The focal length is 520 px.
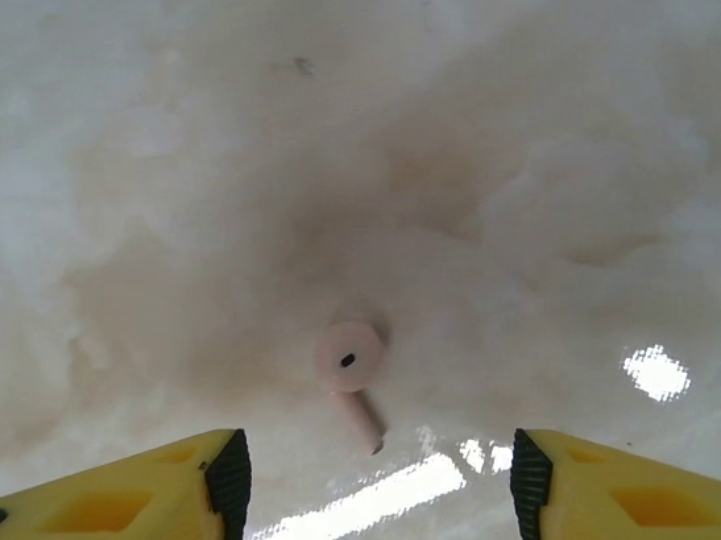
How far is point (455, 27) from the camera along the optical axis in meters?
0.113

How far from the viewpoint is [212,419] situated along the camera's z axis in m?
0.135

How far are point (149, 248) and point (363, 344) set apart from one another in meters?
0.058

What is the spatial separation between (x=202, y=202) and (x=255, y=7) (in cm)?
4.7

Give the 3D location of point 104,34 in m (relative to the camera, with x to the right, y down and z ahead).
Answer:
(-0.062, -0.057, 0.125)

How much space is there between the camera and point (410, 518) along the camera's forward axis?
0.428 feet

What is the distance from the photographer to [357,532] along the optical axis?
5.24 inches

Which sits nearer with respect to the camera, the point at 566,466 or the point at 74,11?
the point at 566,466

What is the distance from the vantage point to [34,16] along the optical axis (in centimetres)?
12.7

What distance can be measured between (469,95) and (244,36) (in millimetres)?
54

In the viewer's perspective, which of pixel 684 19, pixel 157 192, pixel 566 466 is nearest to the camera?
pixel 566 466

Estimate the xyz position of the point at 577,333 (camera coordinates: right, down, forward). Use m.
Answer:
(0.050, 0.015, 0.118)

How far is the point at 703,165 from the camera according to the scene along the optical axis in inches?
4.30

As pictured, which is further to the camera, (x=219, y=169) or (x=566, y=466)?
(x=219, y=169)

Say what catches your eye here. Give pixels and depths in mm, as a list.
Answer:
- pink earbud [351, 362]: 127 mm

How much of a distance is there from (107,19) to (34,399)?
100mm

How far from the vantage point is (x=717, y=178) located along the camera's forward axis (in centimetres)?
10.9

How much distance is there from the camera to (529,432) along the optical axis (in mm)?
85
